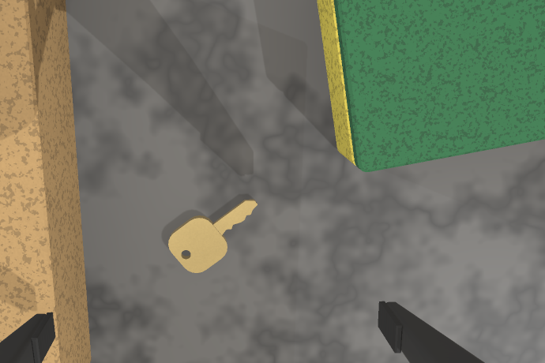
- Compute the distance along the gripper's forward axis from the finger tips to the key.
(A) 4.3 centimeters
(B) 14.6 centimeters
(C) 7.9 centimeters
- (A)
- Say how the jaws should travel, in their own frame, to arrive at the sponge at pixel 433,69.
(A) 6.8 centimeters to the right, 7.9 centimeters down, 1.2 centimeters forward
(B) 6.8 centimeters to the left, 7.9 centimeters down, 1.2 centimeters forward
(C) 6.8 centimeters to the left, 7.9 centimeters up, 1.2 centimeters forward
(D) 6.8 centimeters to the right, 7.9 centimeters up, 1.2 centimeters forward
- (D)
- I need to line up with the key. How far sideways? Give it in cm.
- 0.3 centimeters to the left.
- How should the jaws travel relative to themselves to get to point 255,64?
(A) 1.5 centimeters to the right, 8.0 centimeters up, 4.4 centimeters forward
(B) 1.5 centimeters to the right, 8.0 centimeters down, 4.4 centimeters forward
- (A)
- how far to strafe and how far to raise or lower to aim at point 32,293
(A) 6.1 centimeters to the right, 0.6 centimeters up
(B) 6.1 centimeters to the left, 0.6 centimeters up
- (B)
